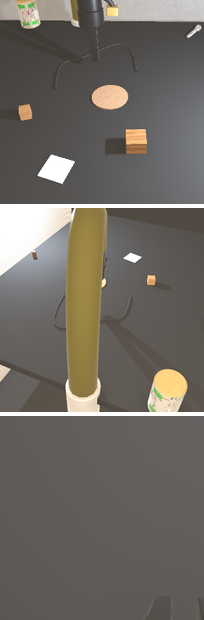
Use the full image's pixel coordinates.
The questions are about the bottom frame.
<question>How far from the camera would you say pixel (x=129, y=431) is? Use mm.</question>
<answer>about 157 mm</answer>
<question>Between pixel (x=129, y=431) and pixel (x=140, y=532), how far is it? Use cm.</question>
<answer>about 5.0 cm</answer>
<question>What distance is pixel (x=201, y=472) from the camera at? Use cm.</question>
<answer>about 15.6 cm</answer>
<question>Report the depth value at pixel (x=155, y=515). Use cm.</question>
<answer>about 16.0 cm</answer>
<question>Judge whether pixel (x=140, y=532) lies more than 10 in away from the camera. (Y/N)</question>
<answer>N</answer>
